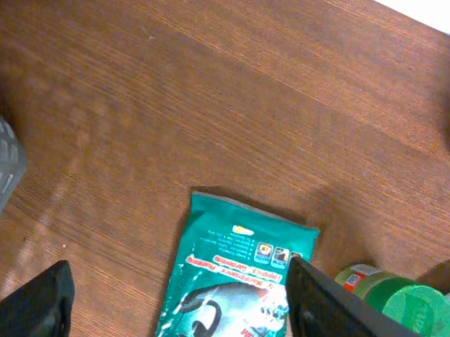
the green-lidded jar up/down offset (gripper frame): 0.138 metres down
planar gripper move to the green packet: 0.045 metres to the right, 0.187 metres down
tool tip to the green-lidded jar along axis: 0.108 metres
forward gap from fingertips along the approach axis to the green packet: 0.150 metres
